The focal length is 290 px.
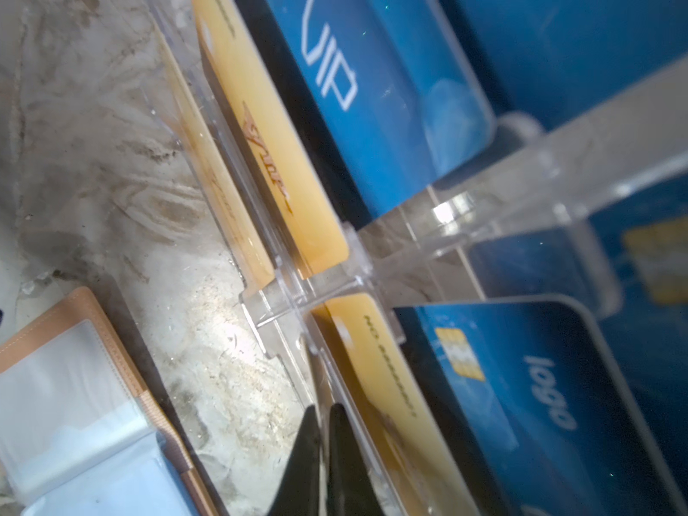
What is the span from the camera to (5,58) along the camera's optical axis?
5.63 inches

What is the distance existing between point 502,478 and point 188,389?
140 millimetres

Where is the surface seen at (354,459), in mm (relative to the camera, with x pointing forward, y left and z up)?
(71, -2, -46)

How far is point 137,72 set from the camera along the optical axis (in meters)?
0.14

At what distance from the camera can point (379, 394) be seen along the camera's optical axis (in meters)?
0.08

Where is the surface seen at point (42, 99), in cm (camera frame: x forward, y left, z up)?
(14.3, 16.0, 7.9)

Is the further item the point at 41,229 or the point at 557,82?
the point at 41,229

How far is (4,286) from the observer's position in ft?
0.49

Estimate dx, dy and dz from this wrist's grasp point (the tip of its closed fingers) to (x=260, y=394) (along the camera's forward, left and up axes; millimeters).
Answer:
(47, 35, -13)

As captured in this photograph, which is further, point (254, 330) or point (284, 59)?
point (254, 330)

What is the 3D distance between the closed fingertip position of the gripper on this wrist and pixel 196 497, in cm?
10.5

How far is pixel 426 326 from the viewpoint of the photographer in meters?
0.07

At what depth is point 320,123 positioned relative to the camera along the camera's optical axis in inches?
2.82

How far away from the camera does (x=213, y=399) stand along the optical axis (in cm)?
14.4

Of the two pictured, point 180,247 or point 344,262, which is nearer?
point 344,262

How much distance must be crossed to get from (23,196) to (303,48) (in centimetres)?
18.5

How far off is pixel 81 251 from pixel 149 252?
0.04 m

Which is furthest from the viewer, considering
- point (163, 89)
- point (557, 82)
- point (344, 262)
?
point (163, 89)

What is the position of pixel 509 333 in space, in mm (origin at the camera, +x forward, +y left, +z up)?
(50, -28, -12)

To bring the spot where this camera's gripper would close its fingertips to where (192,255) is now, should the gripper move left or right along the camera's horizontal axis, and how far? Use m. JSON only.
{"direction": "left", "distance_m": 0.069}

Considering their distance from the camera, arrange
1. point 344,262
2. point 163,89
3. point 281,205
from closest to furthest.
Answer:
point 344,262
point 281,205
point 163,89

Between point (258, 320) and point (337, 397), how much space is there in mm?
63

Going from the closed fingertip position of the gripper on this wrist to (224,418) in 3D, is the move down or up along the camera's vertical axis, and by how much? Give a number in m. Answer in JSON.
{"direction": "down", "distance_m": 0.026}

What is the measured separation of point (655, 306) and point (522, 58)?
3.9cm

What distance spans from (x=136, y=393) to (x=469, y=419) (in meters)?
0.15

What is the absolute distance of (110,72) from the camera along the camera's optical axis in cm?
13.9

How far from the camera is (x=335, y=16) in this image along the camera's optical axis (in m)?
0.05
